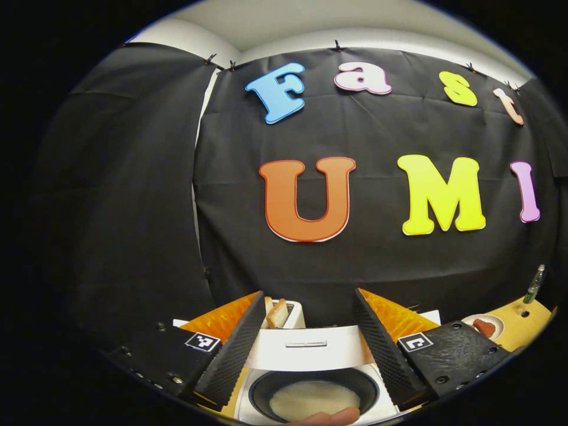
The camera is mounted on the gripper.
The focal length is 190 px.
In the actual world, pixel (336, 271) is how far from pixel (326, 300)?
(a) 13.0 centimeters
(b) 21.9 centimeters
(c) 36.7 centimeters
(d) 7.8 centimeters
a
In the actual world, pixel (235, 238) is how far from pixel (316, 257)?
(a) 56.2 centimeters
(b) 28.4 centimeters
b
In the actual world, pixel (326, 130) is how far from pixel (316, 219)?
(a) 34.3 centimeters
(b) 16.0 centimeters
a
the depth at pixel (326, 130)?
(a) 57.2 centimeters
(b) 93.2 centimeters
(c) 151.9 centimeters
a
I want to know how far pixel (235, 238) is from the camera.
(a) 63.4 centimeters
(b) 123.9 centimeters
a
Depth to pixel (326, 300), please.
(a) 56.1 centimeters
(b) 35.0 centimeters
a
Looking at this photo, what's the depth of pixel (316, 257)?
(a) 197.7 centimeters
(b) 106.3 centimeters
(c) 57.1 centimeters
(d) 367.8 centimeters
c
